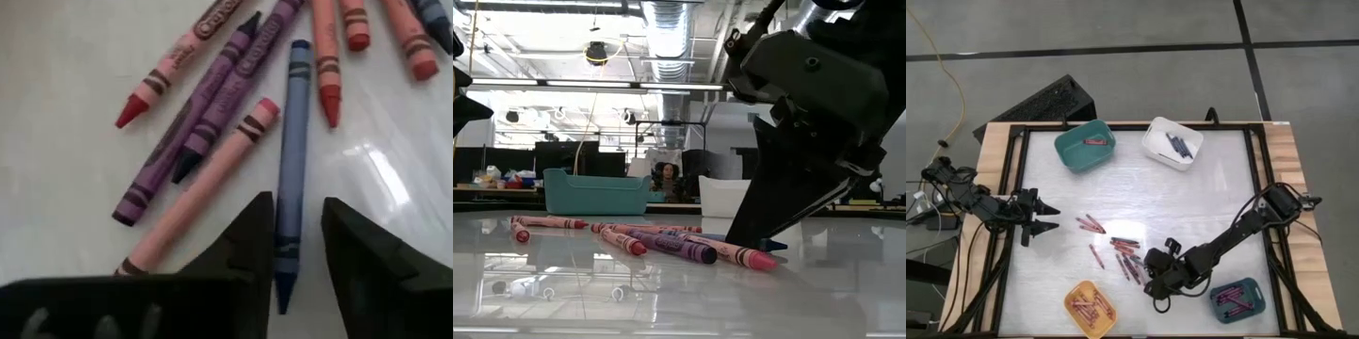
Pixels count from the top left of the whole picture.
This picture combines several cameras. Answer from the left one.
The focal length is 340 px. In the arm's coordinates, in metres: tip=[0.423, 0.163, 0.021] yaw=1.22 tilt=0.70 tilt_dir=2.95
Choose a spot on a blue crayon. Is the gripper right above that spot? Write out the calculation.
Blue crayon: at (293, 164)
Spot straight below the gripper: (307, 211)
Gap right in the picture ≈ -0.004 m
Gap up in the picture ≈ 0.014 m
Picture right, in the arm's axes = (cos(yaw), sin(yaw)) = (cos(1.22), sin(1.22)) = (0.344, 0.939)
Picture up, in the arm's axes = (-sin(yaw), cos(yaw)) = (-0.939, 0.344)
Move = gap right × picture right + gap up × picture up = -0.004 × (0.344, 0.939) + 0.014 × (-0.939, 0.344) = (-0.015, 0.001) m
New position = tip + move = (0.423, 0.163) + (-0.015, 0.001) = (0.408, 0.164) m
Distance to move = √((-0.015)² + 0.001²) = 0.015 m
Lined up (within 0.02 m)? 0.015 < 0.02, so yes
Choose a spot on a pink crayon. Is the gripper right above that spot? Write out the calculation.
Pink crayon: at (200, 190)
Spot straight below the gripper: (307, 211)
Gap right in the picture ≈ -0.034 m
Gap up in the picture ≈ 0.007 m
Picture right, in the arm's axes = (cos(yaw), sin(yaw)) = (cos(1.22), sin(1.22)) = (0.344, 0.939)
Picture up, in the arm's axes = (-sin(yaw), cos(yaw)) = (-0.939, 0.344)
Move = gap right × picture right + gap up × picture up = -0.034 × (0.344, 0.939) + 0.007 × (-0.939, 0.344) = (-0.018, -0.030) m
New position = tip + move = (0.423, 0.163) + (-0.018, -0.030) = (0.405, 0.133) m
Distance to move = √((-0.018)² + (-0.030)²) = 0.035 m
Lined up (within 0.02 m)? 0.035 ≥ 0.02, so no
